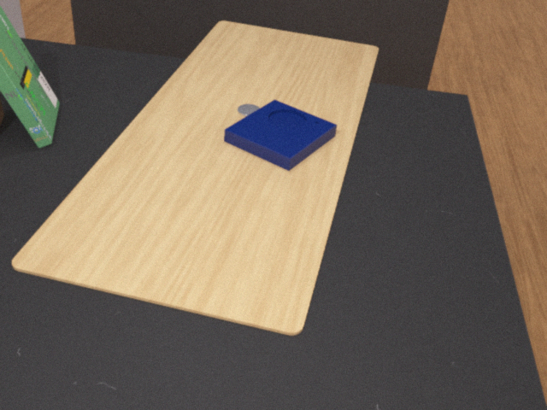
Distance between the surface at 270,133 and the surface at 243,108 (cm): 8 centimeters
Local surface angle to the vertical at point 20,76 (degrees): 22°
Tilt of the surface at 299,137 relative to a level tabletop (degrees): 0°
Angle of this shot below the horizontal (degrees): 37°
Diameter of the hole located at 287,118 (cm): 4 centimeters
